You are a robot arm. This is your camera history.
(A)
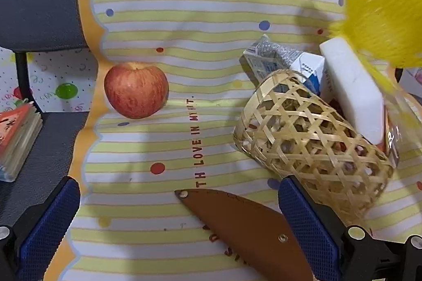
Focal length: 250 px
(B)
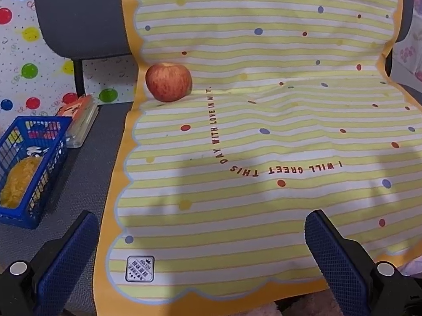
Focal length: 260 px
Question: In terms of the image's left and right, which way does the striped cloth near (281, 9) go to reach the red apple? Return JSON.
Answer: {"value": "left"}

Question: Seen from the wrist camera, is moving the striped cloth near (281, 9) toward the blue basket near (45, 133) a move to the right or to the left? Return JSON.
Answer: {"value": "left"}

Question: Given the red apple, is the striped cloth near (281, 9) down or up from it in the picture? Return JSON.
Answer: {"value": "up"}

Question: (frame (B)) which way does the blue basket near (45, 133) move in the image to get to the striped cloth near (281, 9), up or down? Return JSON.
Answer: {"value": "up"}

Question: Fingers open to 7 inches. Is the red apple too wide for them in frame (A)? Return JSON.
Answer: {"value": false}

